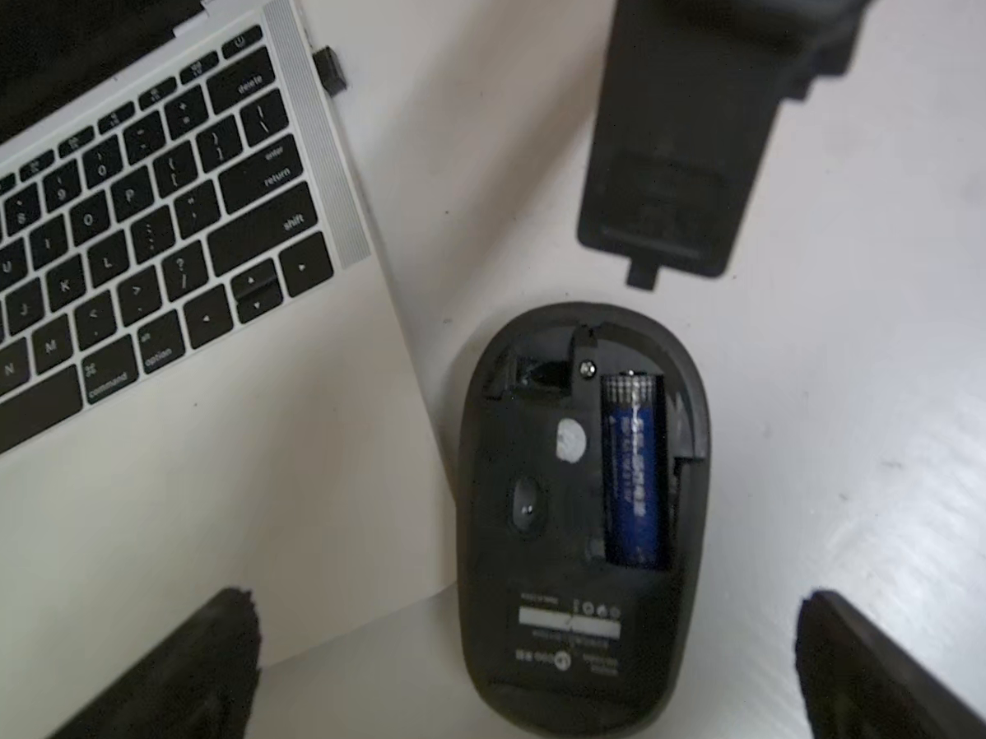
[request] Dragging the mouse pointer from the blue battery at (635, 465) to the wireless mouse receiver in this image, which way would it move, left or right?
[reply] left
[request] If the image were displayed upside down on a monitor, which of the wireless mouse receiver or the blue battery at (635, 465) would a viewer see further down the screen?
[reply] the wireless mouse receiver
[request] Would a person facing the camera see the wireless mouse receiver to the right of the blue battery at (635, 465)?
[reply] yes
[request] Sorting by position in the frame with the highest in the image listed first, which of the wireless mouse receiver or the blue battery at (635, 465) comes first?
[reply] the wireless mouse receiver
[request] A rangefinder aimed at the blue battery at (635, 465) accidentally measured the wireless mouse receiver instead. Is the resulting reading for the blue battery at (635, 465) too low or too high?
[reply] too high
